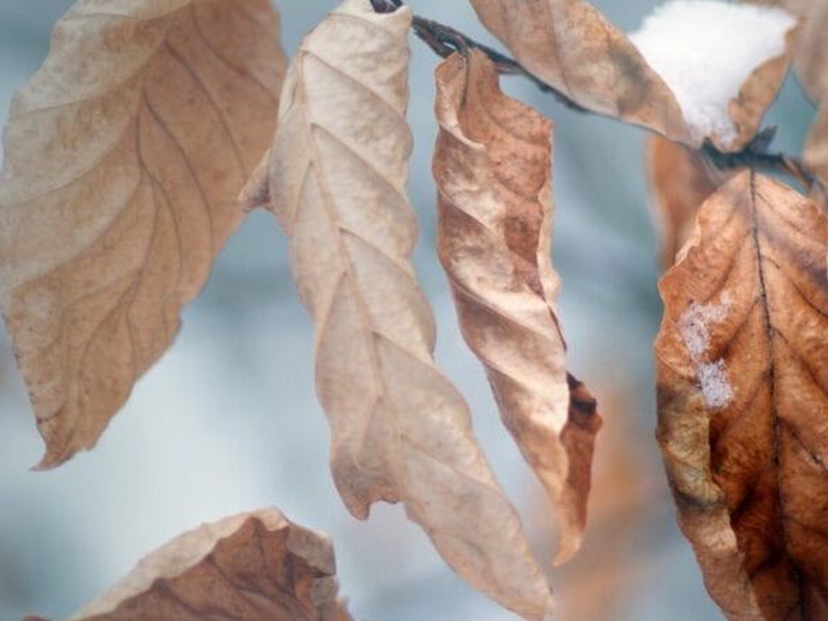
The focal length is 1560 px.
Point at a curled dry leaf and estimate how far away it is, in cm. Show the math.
Location: (382, 303)
Edges: (311, 31), (509, 609)
Size in the image = sqrt((509 - 311)**2 + (609 - 31)**2) = 611 px
True size ~ 5.9 cm
Distance = focal length * true size / size in the image = 1560 * 5.9 / 611 = 15.1 cm
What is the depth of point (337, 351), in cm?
15.3
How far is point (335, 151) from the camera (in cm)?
15.6
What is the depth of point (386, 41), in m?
0.161
